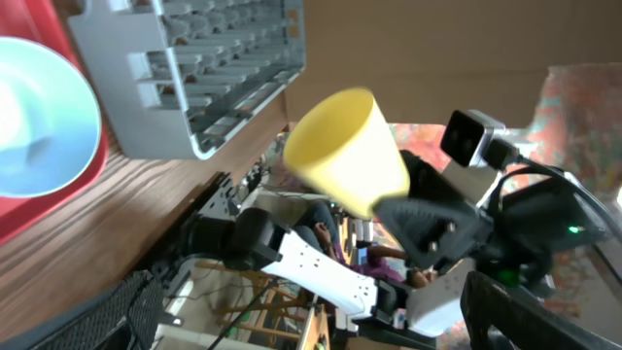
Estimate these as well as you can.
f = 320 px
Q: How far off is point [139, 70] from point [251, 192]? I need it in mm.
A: 2170 millimetres
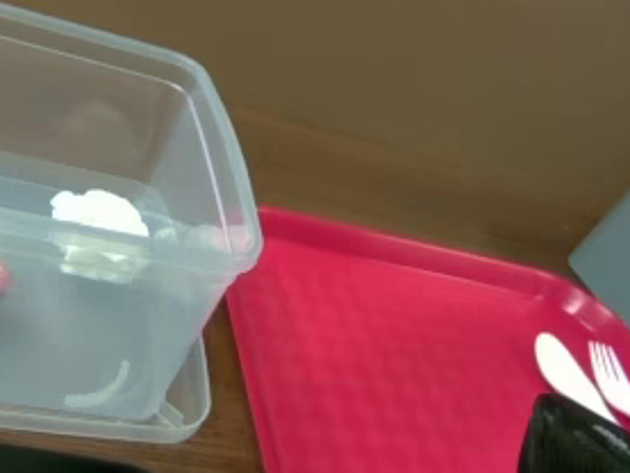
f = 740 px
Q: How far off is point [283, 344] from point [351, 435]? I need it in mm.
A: 59 millimetres
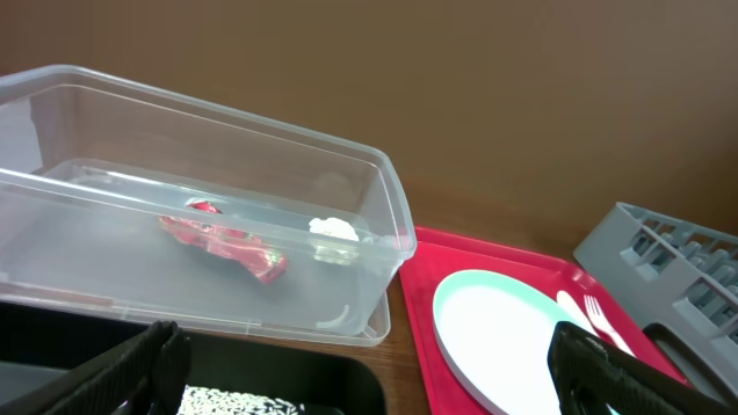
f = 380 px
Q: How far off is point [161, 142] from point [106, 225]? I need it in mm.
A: 179 millimetres
